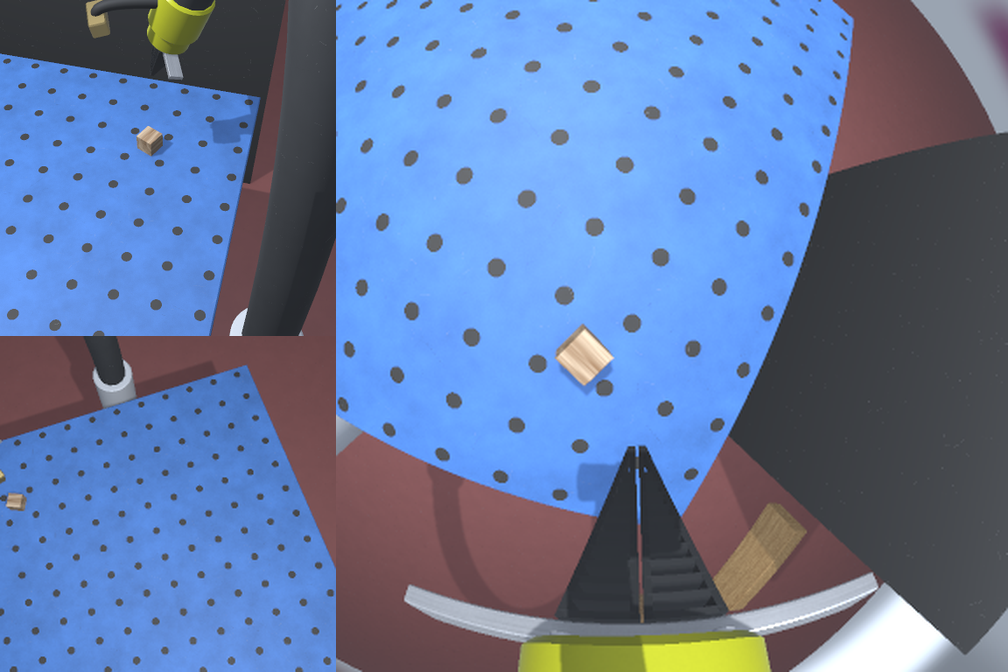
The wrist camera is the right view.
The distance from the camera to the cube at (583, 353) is 8 in.
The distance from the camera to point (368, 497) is 28 in.
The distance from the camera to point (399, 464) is 30 in.
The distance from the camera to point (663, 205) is 10 in.
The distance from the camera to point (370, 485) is 28 in.
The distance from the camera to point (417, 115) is 6 in.
